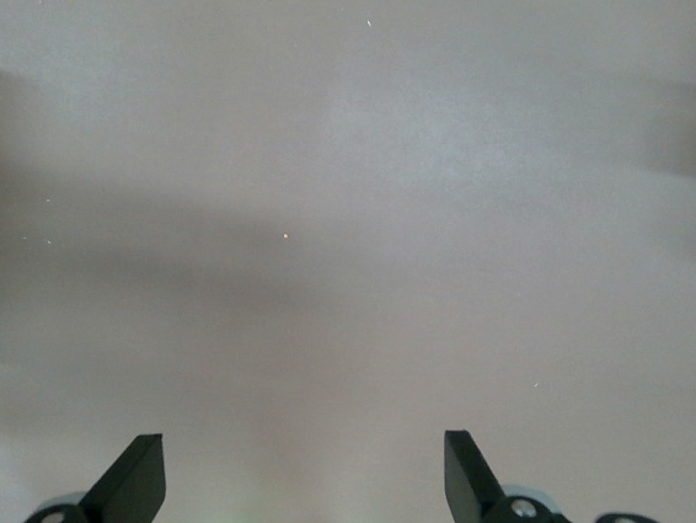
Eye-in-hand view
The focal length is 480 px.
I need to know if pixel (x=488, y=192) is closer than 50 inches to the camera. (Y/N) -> Y
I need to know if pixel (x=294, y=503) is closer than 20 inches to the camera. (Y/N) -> N
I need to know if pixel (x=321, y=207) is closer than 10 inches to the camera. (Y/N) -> N
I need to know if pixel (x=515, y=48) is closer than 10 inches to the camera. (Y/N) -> N
